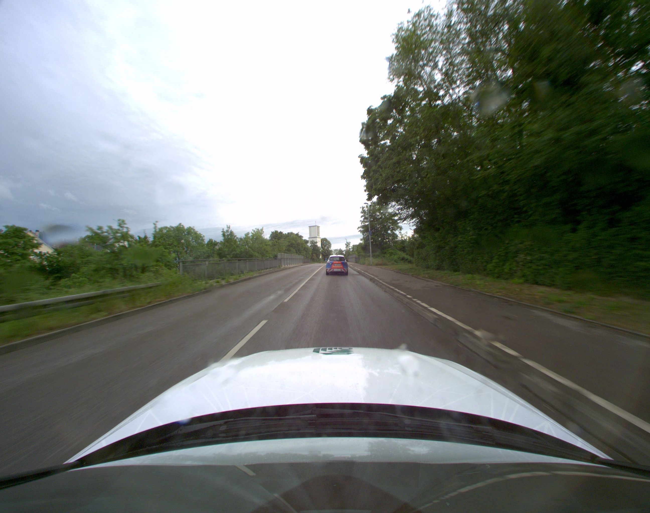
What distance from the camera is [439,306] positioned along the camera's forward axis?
20.2 feet

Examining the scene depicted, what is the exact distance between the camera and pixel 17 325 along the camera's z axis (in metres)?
4.66

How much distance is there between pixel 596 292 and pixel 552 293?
40.5 inches

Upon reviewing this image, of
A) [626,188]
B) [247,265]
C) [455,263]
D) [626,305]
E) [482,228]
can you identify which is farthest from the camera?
[247,265]

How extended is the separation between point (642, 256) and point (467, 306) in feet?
11.7

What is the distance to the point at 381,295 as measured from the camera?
8990 mm

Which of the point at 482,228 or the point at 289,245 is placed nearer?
the point at 482,228

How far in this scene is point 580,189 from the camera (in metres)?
6.09

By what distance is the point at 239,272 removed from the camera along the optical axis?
17382 mm

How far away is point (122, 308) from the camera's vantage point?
21.7 ft

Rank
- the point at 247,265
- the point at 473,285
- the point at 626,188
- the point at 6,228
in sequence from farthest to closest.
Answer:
the point at 6,228 → the point at 247,265 → the point at 473,285 → the point at 626,188

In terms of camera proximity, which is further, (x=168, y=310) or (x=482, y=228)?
(x=482, y=228)

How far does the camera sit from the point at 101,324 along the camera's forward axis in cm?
567

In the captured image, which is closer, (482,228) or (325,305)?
(325,305)

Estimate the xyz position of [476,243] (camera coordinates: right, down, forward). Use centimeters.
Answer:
(663, -52, 1096)

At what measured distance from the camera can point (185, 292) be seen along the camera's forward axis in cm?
940

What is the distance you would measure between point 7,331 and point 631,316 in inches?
440

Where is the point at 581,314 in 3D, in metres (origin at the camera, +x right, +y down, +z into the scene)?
(4.82, 1.13, 4.65)

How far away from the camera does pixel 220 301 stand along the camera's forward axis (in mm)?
8372

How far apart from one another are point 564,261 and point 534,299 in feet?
6.31

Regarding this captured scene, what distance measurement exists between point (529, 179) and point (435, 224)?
838 cm

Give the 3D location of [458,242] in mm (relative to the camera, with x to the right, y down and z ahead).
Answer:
(6217, -606, 11731)

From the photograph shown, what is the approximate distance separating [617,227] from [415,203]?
969cm
